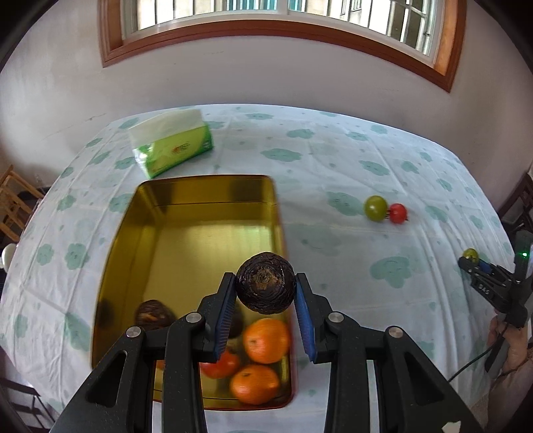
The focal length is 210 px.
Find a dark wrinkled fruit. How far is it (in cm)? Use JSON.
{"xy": [266, 282], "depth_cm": 10.7}
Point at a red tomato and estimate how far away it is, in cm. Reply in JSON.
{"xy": [222, 365], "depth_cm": 13.6}
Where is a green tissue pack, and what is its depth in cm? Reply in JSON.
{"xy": [172, 147], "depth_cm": 29.3}
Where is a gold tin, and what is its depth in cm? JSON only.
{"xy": [200, 213], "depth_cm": 26.1}
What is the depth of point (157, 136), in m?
0.274
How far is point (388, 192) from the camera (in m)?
0.313
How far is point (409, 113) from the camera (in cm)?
63.3
